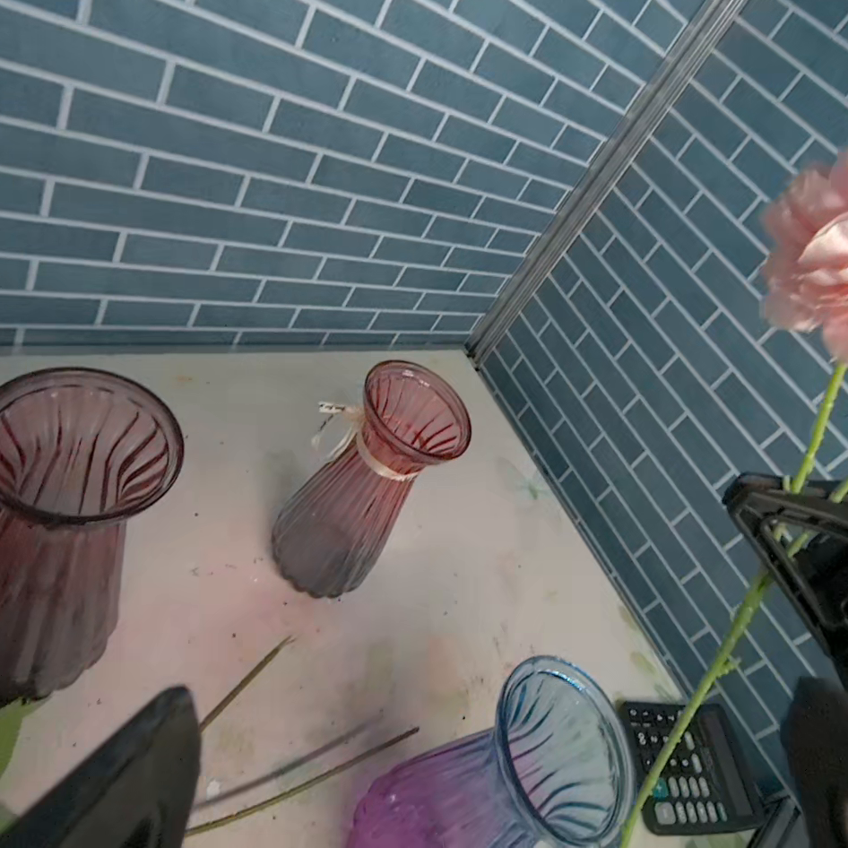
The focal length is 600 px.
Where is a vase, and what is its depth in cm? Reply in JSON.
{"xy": [75, 450], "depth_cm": 35.8}
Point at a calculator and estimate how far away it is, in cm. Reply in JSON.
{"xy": [703, 797], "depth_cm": 65.2}
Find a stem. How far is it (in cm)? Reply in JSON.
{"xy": [392, 741], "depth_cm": 49.6}
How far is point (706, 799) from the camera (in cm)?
65.4
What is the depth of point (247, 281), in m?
0.682
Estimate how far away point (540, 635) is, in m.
0.703
